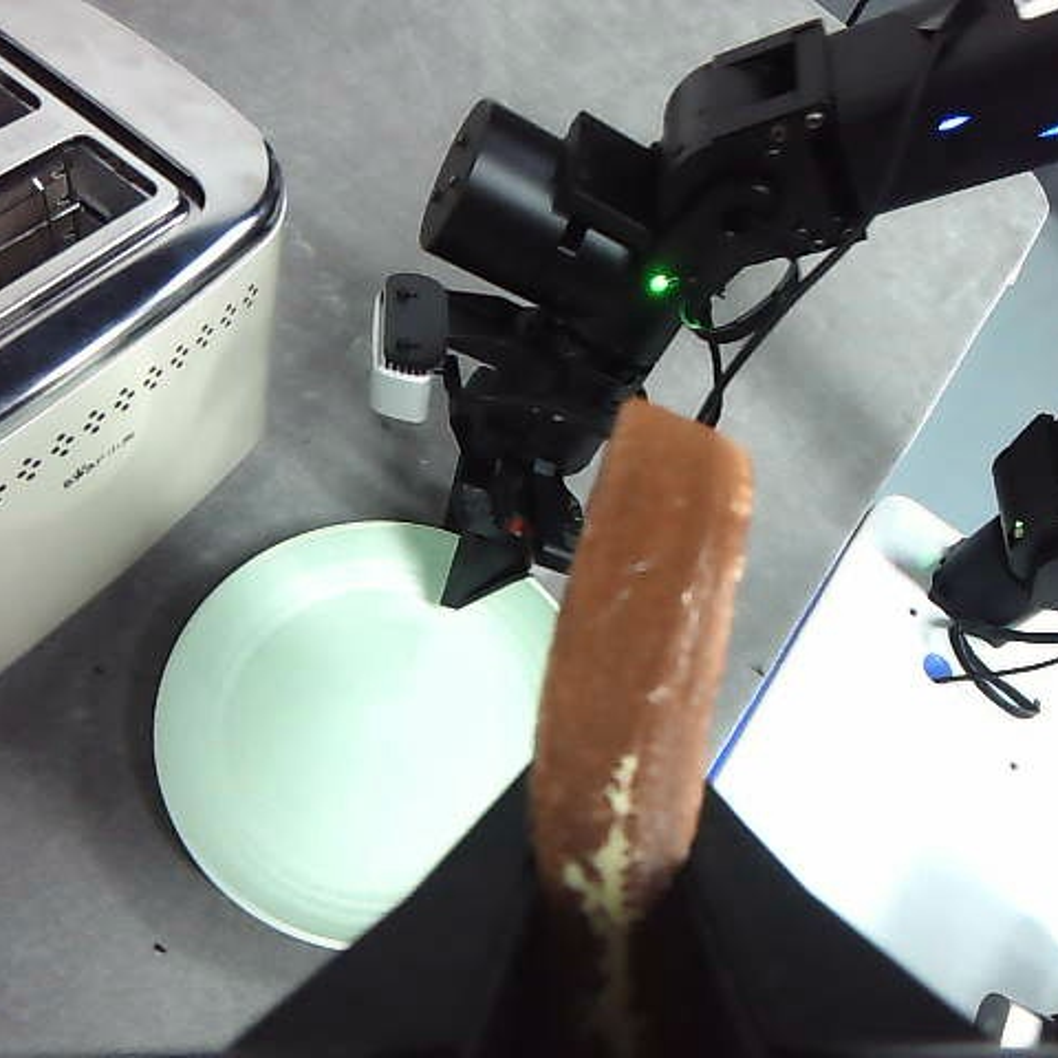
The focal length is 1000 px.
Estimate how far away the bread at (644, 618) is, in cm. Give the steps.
True span ≈ 4.8 cm
Opposite edges: (583, 958), (680, 418)
Apparent span = √((680 − 583)² + (958 − 418)²) = 549 px
Depth = focal length × true span / apparent span = 1000 × 4.8 / 549 = 8.7 cm
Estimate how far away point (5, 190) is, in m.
0.348
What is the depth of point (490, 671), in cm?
50.0
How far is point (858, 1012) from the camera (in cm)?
6.9
